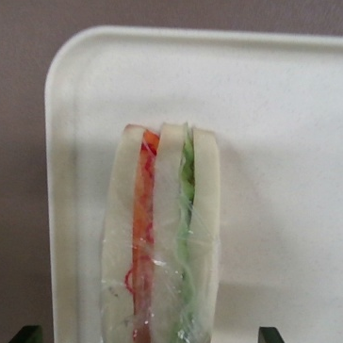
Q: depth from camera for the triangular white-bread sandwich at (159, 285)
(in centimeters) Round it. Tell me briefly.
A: Somewhere near 15 cm.
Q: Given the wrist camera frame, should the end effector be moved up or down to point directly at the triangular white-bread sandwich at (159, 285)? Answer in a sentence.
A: Go up.
